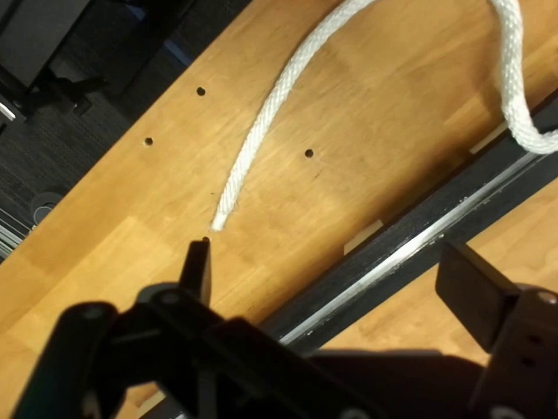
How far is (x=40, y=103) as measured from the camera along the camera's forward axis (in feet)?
1.34

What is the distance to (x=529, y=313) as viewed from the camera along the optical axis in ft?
0.36

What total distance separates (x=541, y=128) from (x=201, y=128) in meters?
0.32

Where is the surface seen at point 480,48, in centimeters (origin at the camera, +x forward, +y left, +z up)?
(42.8, -19.3, 15.6)

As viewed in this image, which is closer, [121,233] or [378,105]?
[378,105]

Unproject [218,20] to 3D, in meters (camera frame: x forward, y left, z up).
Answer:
(1.089, 0.155, 0.486)

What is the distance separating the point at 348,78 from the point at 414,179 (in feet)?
0.44

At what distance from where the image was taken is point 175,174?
472mm

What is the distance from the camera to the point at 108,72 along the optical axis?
3.670 ft

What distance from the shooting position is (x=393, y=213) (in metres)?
0.49

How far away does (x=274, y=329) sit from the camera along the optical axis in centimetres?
49.0

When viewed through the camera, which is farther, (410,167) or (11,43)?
(410,167)

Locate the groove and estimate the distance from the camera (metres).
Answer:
[397, 256], 0.456 metres

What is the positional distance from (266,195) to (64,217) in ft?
0.80

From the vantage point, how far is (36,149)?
3.983 ft

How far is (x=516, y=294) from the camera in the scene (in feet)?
0.42

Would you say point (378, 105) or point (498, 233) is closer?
point (378, 105)

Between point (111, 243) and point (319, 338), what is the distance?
10.75 inches
